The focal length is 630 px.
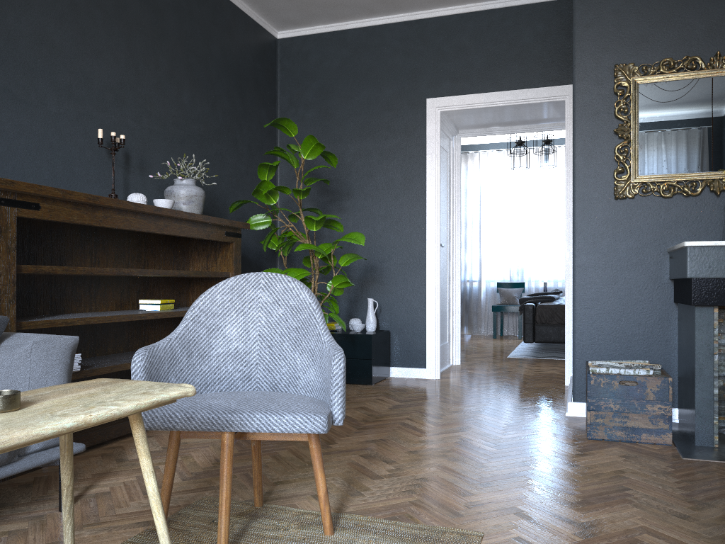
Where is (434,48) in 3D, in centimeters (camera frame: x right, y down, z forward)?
(59, -190, 512)

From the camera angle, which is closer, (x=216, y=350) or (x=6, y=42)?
(x=216, y=350)

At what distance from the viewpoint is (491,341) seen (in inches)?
334

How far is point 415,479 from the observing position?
2477 mm

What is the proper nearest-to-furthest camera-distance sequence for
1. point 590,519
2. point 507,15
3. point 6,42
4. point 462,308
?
point 590,519, point 6,42, point 507,15, point 462,308

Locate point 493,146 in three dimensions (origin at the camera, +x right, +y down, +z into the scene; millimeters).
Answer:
(2026, -2082, 9683)

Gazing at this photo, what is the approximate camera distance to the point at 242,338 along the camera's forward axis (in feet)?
7.03

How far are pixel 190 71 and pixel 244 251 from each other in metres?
1.41

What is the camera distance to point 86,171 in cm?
342

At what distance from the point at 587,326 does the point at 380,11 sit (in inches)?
122

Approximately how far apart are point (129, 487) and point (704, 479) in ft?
7.30

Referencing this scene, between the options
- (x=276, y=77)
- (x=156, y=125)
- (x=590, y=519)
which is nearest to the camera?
(x=590, y=519)

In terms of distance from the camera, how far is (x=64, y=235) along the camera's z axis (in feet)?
10.6

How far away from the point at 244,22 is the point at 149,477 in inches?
178

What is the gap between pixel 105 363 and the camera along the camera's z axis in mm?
3131

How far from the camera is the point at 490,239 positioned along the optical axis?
9434mm

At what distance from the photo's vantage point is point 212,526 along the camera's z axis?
78.0 inches

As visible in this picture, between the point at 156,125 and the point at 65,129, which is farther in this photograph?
the point at 156,125

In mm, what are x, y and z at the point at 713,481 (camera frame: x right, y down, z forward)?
(1372, 779, 2455)

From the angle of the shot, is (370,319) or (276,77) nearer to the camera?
(370,319)

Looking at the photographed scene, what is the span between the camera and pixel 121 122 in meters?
3.68

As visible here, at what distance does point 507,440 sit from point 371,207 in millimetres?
2687

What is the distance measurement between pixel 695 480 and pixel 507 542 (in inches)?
41.6
